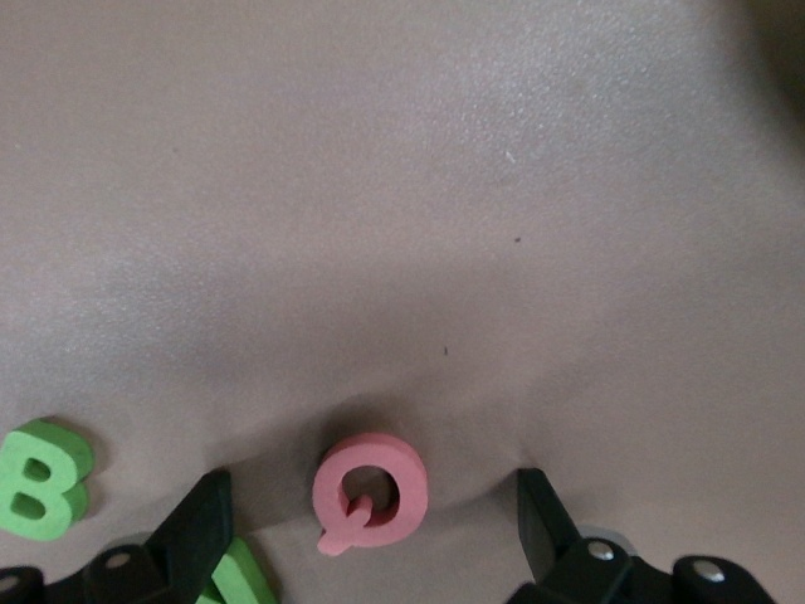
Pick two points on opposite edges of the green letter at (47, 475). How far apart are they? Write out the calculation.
True span ≈ 3.4 cm
Endpoints: (47, 423), (47, 540)
Apparent span = 540 − 423 = 117 px
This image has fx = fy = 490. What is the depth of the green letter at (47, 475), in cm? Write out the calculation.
Distance from the camera = focal length × true span / apparent span = 490 × 3.4 / 117 = 14.2 cm
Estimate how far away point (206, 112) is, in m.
0.126
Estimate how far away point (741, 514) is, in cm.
14.3
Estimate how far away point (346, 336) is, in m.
0.136
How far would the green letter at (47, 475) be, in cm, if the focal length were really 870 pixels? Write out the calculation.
Distance from the camera = focal length × true span / apparent span = 870 × 3.4 / 117 = 25.3 cm
